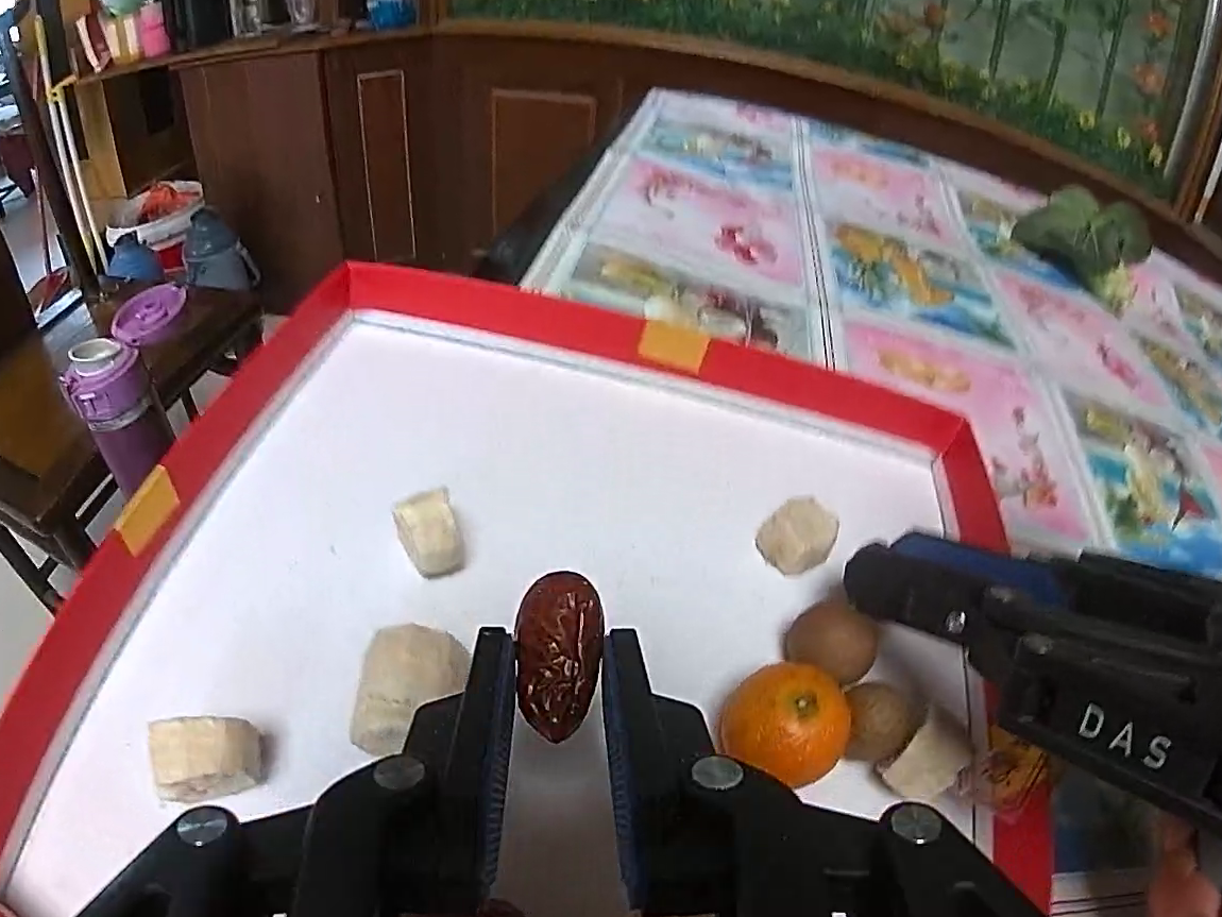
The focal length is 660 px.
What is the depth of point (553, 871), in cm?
13.1
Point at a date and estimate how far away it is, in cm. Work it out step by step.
Pixel: (561, 620)
Edge pixels: (559, 572), (559, 741)
Apparent size = 741 - 572 = 169 px
Actual size ~ 3.3 cm
Depth = focal length * actual size / apparent size = 660 * 3.3 / 169 = 12.9 cm
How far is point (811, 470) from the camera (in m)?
0.23
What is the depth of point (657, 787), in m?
0.08
